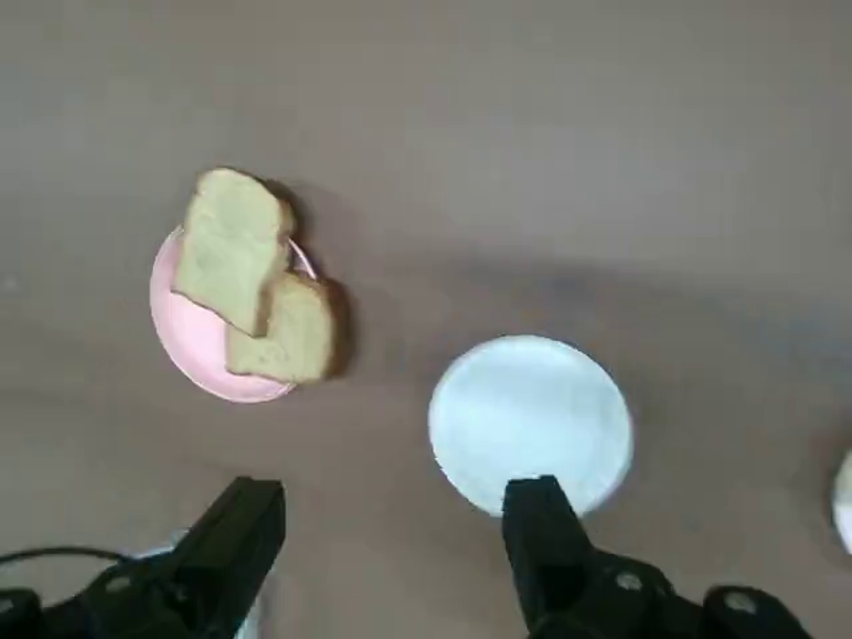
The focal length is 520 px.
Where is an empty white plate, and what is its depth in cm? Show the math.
Pixel: (531, 417)
Endpoints: (429, 426), (633, 426)
Size in pixels = 633 - 429 = 204 px
Real size ≈ 18.8 cm
Depth = focal length × real size / size in pixels = 520 × 18.8 / 204 = 47.9 cm
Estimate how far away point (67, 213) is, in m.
0.584
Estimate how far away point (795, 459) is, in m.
0.445
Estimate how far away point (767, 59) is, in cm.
39.5
